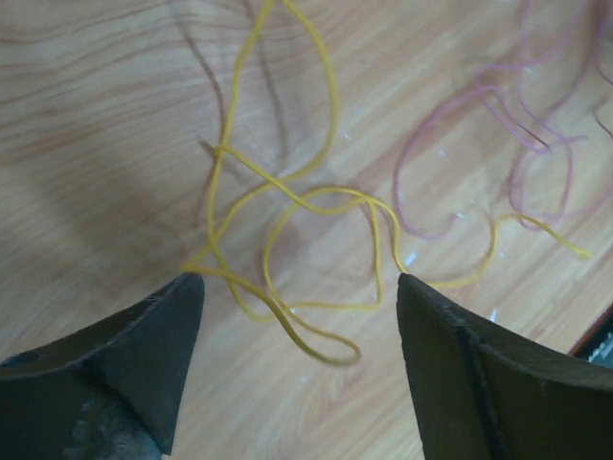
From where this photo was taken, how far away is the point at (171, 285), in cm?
12.7cm or so.
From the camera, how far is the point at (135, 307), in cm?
10.7cm or so.
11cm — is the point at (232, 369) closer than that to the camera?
No
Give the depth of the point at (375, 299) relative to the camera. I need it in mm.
210mm or so.
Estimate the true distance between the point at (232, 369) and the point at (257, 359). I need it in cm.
Approximately 1.2cm.
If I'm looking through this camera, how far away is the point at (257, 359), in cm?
Maybe 18.3cm.
